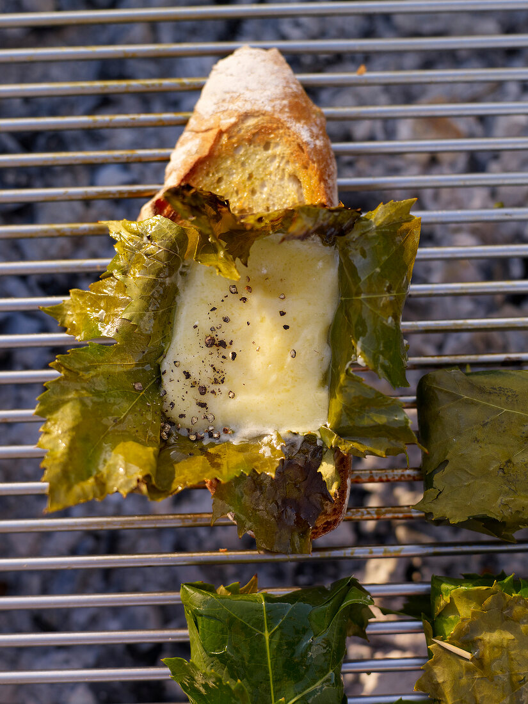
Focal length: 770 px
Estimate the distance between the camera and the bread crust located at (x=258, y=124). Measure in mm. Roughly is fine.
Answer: Measured from the camera, the bread crust located at (x=258, y=124) is 257 millimeters away.
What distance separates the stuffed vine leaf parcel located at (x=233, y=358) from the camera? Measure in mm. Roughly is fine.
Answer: The range from the camera to the stuffed vine leaf parcel located at (x=233, y=358) is 245 millimeters.
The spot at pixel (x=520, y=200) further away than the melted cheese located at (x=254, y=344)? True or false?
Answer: True
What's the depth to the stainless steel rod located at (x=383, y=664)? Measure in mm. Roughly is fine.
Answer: The camera is separated from the stainless steel rod located at (x=383, y=664) by 276 millimeters.
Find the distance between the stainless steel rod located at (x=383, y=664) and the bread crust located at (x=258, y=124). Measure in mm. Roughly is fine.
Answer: The distance separating the stainless steel rod located at (x=383, y=664) and the bread crust located at (x=258, y=124) is roughly 194 millimeters.
